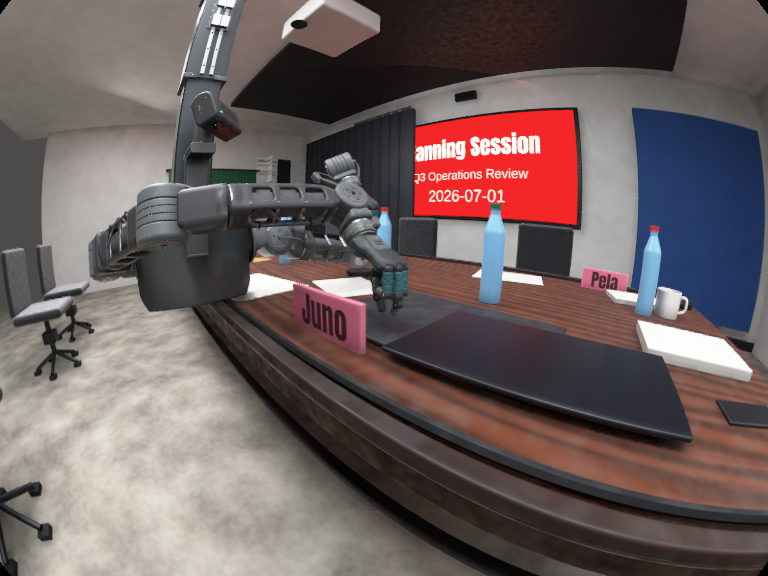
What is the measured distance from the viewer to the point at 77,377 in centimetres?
114.9

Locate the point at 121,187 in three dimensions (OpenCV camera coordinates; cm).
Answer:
(-501.7, -192.1, 353.3)

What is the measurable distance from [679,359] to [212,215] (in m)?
0.890

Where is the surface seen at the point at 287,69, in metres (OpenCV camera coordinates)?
(-1.290, -2.920, 2.858)

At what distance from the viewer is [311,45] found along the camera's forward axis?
187.1 centimetres

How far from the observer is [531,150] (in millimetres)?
3018

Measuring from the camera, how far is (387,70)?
120.51 inches

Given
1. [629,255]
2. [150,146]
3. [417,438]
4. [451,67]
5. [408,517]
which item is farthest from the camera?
[150,146]

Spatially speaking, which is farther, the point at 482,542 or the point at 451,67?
the point at 451,67

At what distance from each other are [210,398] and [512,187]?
3870mm

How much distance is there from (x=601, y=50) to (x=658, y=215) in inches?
76.56

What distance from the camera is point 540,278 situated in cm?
120.6

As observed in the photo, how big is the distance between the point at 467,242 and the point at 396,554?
3931 millimetres

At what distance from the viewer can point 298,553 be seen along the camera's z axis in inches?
23.26

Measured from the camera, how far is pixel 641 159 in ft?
6.733

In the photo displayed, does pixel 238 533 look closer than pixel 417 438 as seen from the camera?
No

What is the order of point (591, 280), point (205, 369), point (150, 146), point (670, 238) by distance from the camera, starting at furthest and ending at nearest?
1. point (150, 146)
2. point (670, 238)
3. point (205, 369)
4. point (591, 280)

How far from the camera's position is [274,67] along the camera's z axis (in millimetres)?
2750

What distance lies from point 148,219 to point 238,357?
6.075ft

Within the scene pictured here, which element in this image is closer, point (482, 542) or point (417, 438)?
point (417, 438)

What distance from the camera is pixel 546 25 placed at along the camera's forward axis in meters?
1.590

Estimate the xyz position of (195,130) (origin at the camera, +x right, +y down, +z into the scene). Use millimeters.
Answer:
(-425, -355, 472)

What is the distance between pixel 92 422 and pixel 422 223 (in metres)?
3.130
